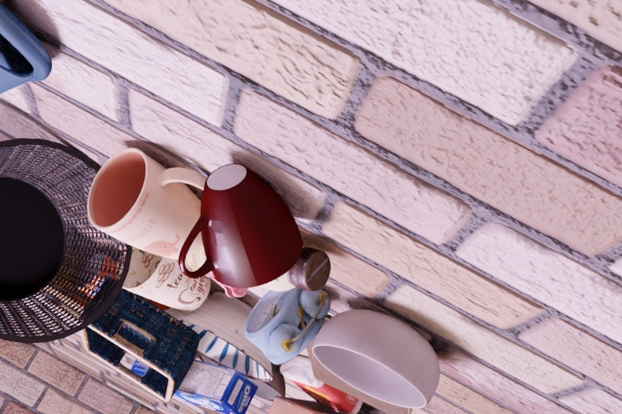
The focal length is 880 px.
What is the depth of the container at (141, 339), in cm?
117.8
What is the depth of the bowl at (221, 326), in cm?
118.7
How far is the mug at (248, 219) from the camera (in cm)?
76.2
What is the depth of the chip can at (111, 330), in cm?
130.3
